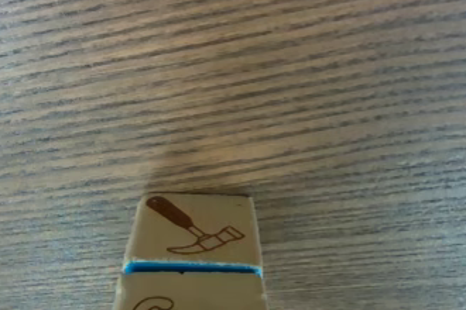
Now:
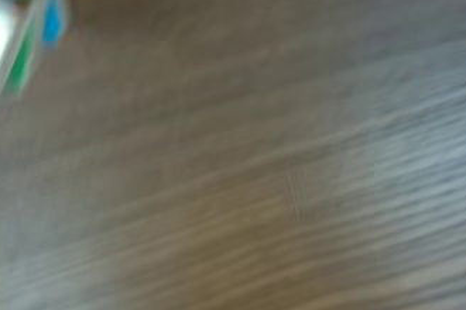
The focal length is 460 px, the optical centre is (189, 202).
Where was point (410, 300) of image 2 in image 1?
out of view
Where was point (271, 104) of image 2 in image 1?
out of view
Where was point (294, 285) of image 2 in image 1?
out of view
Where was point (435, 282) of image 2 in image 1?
out of view
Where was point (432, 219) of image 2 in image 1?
out of view
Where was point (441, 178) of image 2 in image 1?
out of view
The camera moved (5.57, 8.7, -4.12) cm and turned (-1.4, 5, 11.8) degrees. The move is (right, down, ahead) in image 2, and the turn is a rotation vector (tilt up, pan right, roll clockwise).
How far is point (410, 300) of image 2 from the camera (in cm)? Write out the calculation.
Match in image 1: out of view, so can't triangulate
Depth ≈ 28.3 cm
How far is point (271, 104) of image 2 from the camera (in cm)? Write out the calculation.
Match in image 1: out of view, so can't triangulate
Depth ≈ 20.6 cm
